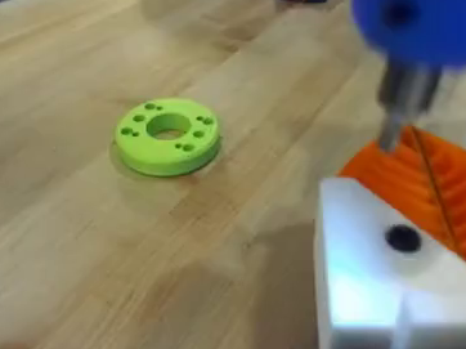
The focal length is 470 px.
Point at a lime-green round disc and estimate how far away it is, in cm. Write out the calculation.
Location: (166, 134)
Opposite edges: (115, 137), (219, 137)
Apparent span = 219 - 115 = 104 px
True span: about 8.6 cm
Distance from the camera = focal length * true span / apparent span = 470 * 8.6 / 104 = 38.9 cm
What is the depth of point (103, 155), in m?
0.404
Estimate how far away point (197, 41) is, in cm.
57.4
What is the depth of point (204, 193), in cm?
37.9
